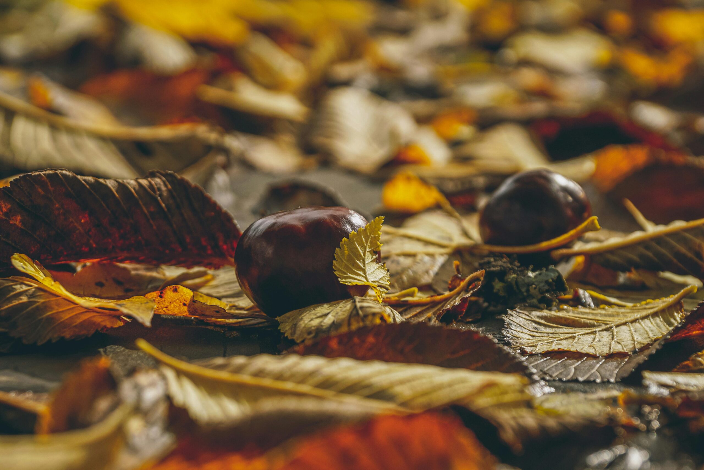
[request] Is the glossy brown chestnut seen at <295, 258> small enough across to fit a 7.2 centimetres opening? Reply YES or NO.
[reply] YES
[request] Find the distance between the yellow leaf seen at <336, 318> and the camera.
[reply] 19.6 centimetres
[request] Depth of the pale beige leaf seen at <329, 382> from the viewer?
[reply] 16.5 centimetres
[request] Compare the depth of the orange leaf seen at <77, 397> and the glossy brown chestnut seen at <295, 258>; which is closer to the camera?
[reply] the orange leaf
